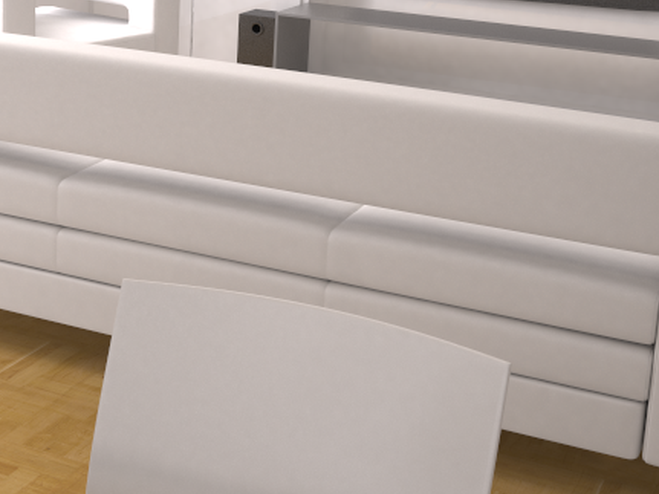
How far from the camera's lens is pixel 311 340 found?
5.21 ft

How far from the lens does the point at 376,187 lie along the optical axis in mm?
3110

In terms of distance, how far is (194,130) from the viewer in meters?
3.25

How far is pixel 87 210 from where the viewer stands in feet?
11.3

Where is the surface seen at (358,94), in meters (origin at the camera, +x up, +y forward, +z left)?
(0.35, 3.08, -0.07)

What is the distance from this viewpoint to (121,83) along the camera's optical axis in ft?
10.8

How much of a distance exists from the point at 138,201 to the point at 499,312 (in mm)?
929

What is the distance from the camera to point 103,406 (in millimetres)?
1633

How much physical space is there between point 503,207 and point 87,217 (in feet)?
3.55

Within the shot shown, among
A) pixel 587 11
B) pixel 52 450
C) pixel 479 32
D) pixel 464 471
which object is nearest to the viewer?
pixel 464 471

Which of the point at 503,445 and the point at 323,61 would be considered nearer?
the point at 503,445

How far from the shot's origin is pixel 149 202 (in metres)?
3.36

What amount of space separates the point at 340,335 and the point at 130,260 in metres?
1.92

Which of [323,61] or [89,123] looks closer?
[89,123]

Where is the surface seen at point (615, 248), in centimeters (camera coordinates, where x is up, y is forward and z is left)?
(0, 296, -60)

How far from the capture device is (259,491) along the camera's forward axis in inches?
62.7

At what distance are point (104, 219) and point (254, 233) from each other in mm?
420

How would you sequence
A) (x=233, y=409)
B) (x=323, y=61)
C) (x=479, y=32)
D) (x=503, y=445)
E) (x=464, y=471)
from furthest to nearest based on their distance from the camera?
(x=323, y=61) > (x=479, y=32) > (x=503, y=445) > (x=233, y=409) > (x=464, y=471)

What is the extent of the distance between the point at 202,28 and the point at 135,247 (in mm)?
4183

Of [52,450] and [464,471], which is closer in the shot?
[464,471]

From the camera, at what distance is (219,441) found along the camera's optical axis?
5.27 feet

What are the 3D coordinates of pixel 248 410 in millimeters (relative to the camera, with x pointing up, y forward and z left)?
(-188, 1600, 95)

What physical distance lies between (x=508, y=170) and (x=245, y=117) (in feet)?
2.07
